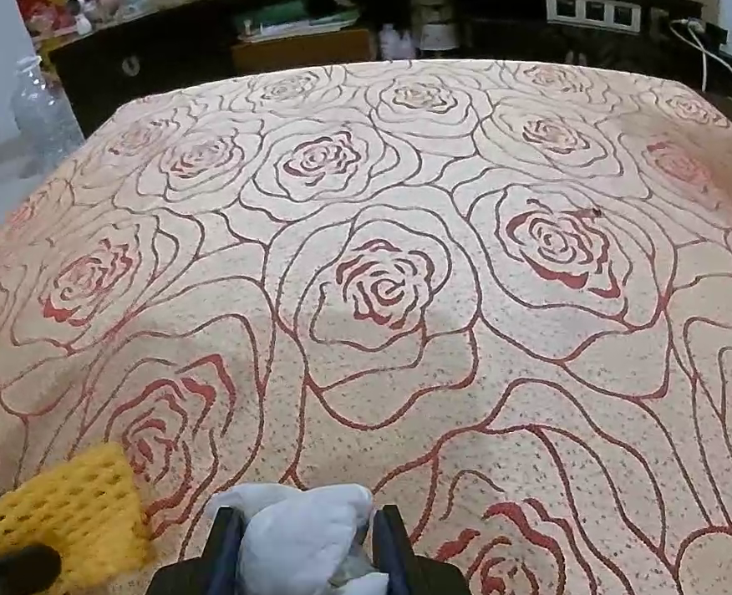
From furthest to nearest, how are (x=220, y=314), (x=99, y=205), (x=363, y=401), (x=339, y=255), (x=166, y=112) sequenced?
(x=166, y=112) > (x=99, y=205) > (x=339, y=255) > (x=220, y=314) > (x=363, y=401)

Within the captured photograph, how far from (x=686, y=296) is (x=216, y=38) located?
1.281 metres

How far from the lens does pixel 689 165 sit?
1.036 ft

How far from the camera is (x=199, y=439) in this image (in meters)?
0.176

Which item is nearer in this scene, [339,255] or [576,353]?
[576,353]

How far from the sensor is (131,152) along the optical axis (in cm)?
40.9

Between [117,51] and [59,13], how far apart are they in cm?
63.1

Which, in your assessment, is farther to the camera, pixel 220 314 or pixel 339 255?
pixel 339 255

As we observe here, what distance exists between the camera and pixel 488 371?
189mm

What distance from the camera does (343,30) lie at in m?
1.183

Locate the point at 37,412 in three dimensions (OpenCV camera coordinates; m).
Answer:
(-0.147, 0.046, 0.193)

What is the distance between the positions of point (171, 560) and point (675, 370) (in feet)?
0.661

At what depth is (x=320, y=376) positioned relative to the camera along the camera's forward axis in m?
0.194

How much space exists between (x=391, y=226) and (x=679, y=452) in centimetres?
17.4

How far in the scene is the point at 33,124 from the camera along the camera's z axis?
58.97 inches

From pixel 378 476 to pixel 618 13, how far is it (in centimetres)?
127.0

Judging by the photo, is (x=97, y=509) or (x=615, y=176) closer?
(x=97, y=509)

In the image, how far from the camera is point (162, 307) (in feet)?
0.775

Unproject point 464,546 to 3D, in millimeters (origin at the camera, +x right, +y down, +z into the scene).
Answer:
(31, 72, 138)

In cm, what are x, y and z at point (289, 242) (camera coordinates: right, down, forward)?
(-3.9, -2.9, 26.4)

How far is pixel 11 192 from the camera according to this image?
1516mm

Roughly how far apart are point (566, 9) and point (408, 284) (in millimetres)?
1132

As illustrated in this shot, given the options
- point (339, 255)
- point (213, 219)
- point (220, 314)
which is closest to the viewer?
point (220, 314)
